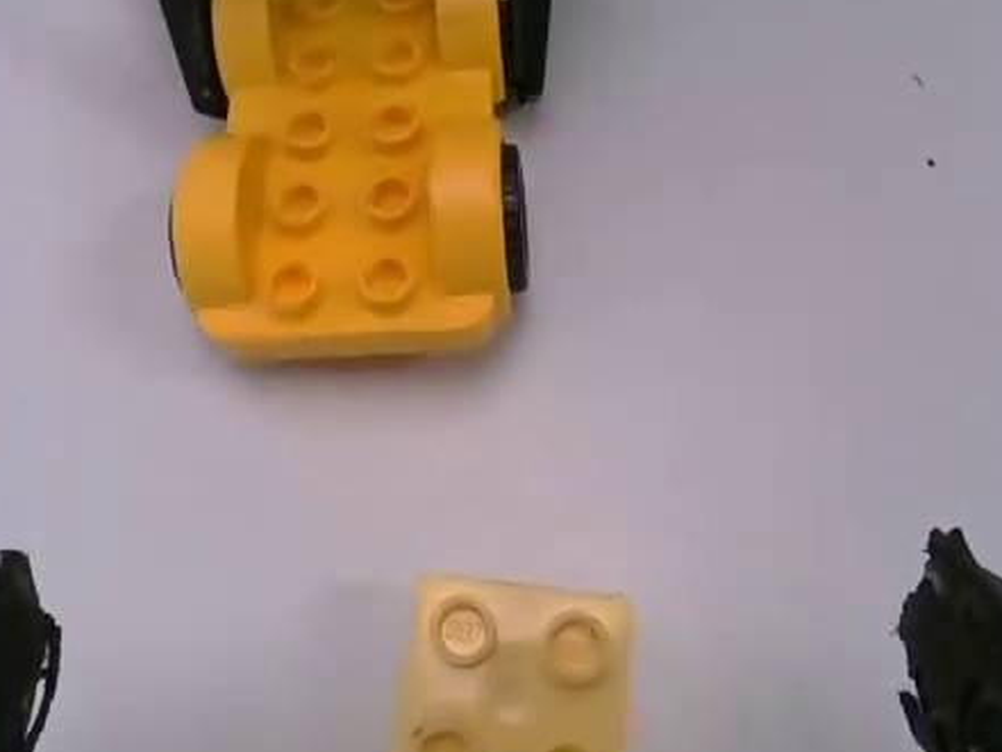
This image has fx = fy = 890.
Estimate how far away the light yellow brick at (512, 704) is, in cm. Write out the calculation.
Real span ~ 3.3 cm
Opposite edges: (397, 696), (628, 714)
Span in the image = sqrt((628 - 397)**2 + (714 - 696)**2) = 232 px
Depth = focal length * real span / span in the image = 890 * 3.3 / 232 = 12.7 cm
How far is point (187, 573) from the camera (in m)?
0.153
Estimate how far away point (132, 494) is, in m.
0.159
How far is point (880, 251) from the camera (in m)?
0.171
